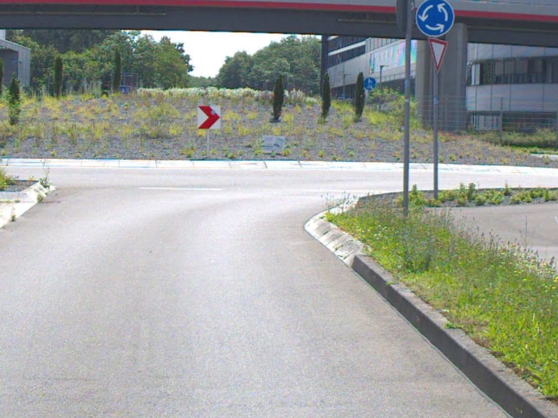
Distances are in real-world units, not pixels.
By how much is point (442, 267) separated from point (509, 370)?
5.75 metres

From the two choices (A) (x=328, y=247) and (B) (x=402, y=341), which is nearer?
(B) (x=402, y=341)

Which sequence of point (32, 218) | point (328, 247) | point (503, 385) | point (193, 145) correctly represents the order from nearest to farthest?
point (503, 385)
point (328, 247)
point (32, 218)
point (193, 145)

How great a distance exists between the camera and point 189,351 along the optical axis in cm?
1249

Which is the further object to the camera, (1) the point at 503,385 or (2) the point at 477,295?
(2) the point at 477,295

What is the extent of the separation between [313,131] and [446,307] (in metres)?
35.3

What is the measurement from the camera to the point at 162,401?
34.3ft

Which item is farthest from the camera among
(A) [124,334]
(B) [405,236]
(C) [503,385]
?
(B) [405,236]

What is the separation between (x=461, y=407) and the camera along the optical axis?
10.4m

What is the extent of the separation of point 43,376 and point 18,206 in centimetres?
1697

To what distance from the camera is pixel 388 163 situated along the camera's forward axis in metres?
43.5

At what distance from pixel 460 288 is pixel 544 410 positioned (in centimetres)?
514

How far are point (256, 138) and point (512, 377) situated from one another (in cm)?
3604

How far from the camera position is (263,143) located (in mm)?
45936

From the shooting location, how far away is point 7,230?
22938 mm

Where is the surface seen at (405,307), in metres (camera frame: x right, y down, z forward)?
(0.96, 0.74, 15.20)

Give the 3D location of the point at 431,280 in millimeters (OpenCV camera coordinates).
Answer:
(1178, 549, 15562)

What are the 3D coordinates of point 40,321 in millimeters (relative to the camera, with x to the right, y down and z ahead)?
(-1674, 783, 13982)

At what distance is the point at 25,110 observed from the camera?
55.2 meters

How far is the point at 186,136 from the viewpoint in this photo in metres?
46.8

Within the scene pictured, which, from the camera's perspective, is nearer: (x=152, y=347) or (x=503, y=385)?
(x=503, y=385)

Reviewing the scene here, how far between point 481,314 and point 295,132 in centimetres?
3187

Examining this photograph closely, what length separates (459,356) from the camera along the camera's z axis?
12.3 meters
